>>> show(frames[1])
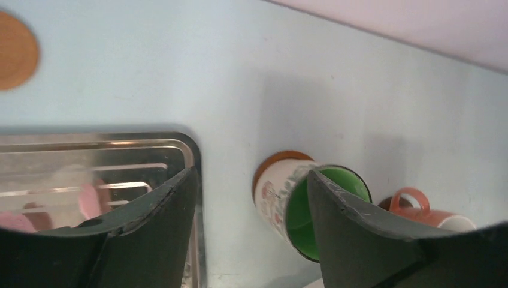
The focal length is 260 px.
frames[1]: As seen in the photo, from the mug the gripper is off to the left.
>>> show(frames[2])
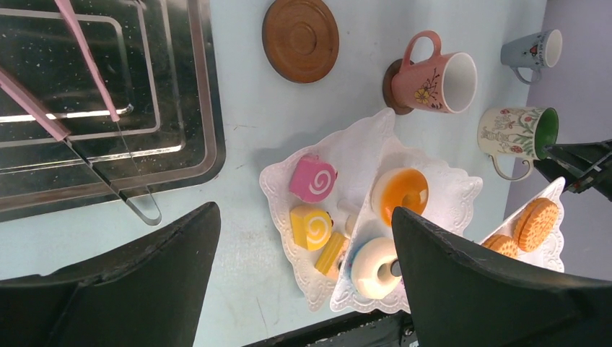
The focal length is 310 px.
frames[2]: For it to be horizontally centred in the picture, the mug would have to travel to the left.
